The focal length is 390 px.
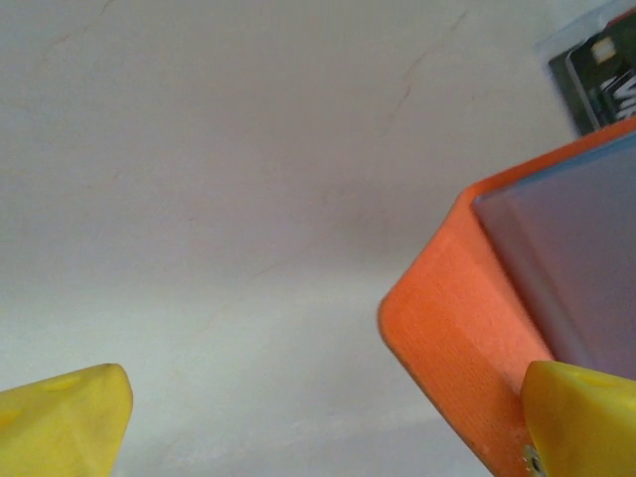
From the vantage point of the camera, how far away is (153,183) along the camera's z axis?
0.20m

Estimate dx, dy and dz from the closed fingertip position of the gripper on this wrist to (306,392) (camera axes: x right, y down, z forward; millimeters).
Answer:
(-8, 49, 119)

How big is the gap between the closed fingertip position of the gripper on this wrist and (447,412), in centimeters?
3.0

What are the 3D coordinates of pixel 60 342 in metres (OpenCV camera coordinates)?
(-0.126, 0.051, 0.188)

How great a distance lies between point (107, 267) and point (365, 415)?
15.9cm

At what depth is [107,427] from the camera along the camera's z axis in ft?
0.28

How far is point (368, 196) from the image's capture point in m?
0.22

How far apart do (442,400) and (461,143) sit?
0.601ft

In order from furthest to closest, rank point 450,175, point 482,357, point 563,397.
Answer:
point 450,175, point 482,357, point 563,397

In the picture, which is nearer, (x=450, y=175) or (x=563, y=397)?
(x=563, y=397)

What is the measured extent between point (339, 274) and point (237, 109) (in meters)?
0.10

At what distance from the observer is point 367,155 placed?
0.22m

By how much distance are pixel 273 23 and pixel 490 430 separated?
0.703 ft

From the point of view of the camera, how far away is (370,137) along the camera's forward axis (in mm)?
224

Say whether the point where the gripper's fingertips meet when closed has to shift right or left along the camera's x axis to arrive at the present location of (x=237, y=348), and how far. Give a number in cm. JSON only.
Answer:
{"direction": "left", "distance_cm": 4.5}

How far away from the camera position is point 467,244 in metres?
0.11

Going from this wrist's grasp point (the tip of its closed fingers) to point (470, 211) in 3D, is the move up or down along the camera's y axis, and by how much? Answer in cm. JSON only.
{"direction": "up", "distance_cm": 4.3}

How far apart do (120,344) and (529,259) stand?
18.5cm

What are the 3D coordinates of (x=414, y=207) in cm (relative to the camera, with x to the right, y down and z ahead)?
(5.6, -1.8, 22.9)

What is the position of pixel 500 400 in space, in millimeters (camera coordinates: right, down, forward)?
(45, 40, 96)

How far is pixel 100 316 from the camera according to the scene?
0.630 ft

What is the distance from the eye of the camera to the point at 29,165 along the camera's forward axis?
18.7 cm

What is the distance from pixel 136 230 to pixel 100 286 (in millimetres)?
33

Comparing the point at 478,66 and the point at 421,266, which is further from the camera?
the point at 478,66

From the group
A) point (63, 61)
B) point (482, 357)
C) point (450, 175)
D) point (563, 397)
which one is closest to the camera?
point (563, 397)

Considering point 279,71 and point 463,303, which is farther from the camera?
point 279,71

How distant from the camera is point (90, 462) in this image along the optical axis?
0.264ft
